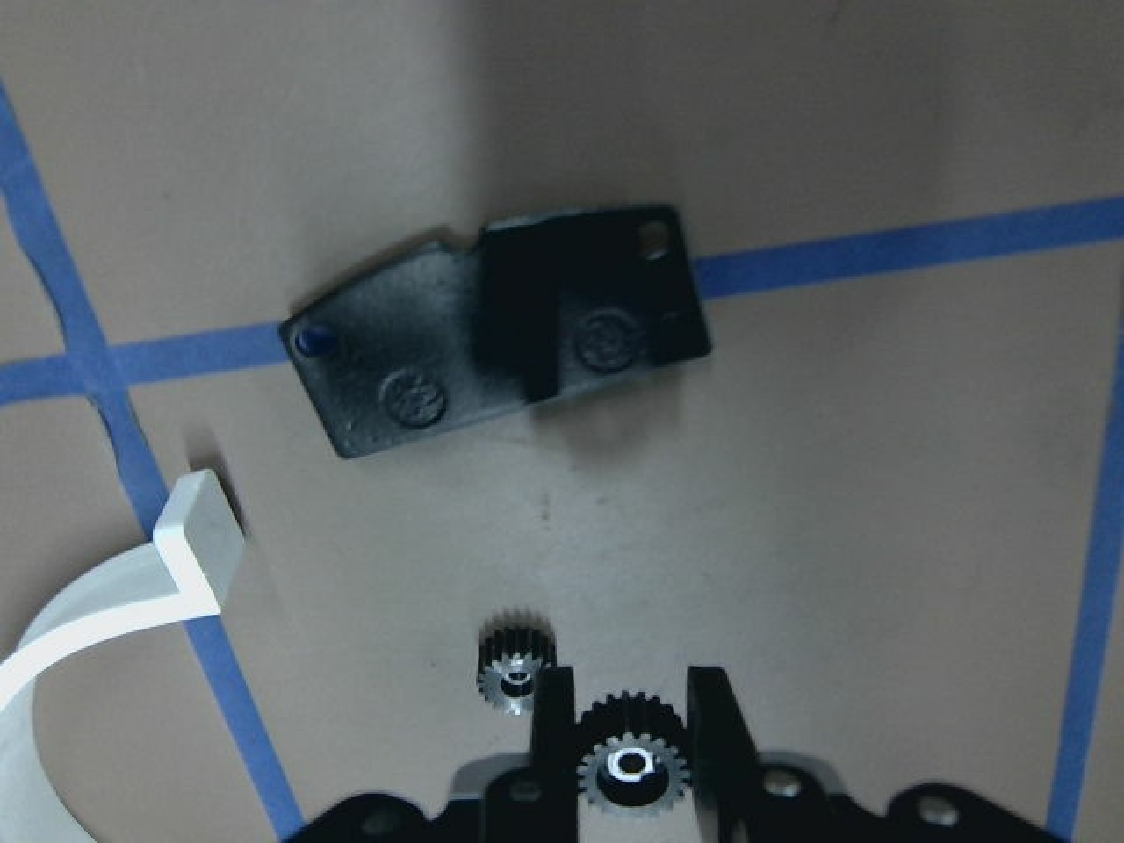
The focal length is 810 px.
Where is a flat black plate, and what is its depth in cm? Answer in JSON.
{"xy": [503, 336], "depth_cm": 17.1}
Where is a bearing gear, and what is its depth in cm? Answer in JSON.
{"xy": [629, 766], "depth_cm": 15.0}
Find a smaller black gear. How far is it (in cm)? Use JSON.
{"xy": [513, 662], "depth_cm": 20.6}
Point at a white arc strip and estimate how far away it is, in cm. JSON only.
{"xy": [106, 606], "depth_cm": 18.1}
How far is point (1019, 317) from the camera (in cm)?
18.9
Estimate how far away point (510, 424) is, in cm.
19.2
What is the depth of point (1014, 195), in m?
0.18
